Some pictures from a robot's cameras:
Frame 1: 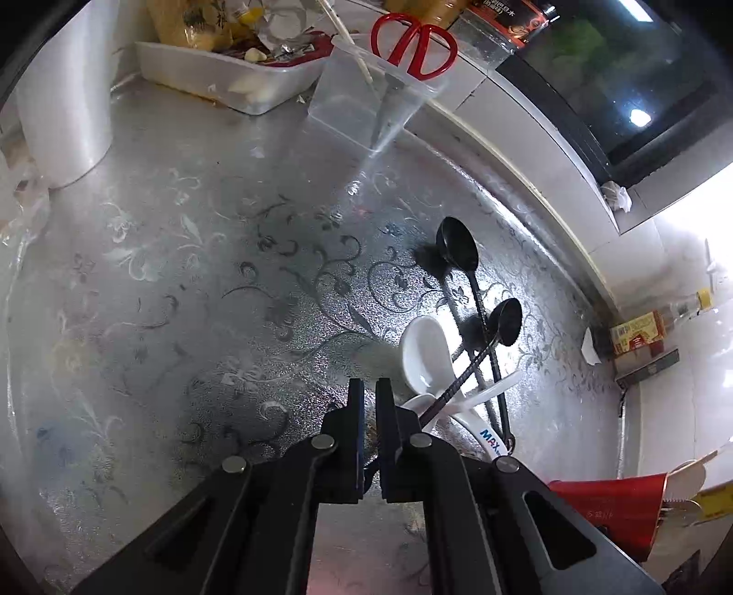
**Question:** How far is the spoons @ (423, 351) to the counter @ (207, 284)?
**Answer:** Approx. 13.1 cm.

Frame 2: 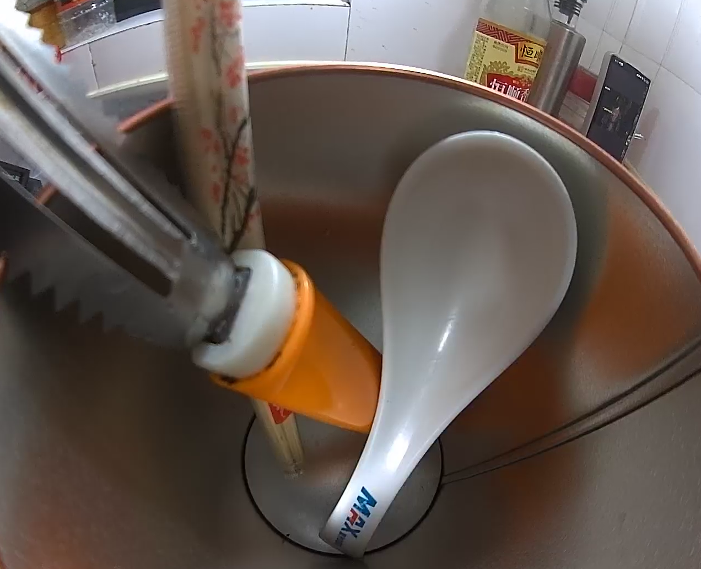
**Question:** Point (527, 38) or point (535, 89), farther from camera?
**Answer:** Point (535, 89).

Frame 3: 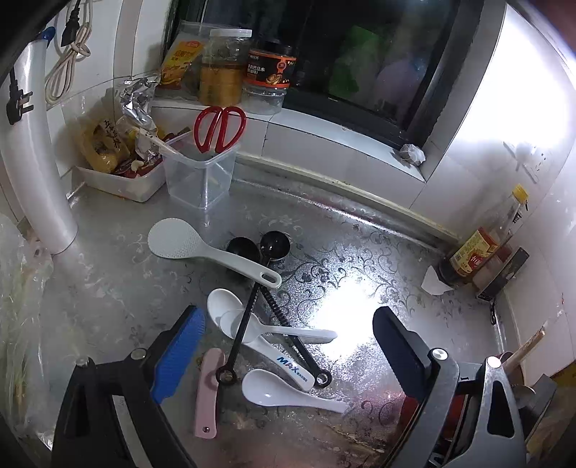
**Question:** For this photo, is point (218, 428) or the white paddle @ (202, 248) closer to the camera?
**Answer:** Point (218, 428).

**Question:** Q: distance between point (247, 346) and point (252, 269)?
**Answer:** Approx. 8.8 cm.

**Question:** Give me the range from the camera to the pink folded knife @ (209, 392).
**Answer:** Approx. 17.0 cm.

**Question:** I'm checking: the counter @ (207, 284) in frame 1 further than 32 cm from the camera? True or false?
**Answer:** False.

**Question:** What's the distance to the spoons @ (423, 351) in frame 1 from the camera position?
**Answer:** Approx. 16.5 cm.

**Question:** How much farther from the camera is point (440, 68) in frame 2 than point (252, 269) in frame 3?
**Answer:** 6.6 cm.

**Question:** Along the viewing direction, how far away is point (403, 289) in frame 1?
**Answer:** Approx. 19.8 cm.

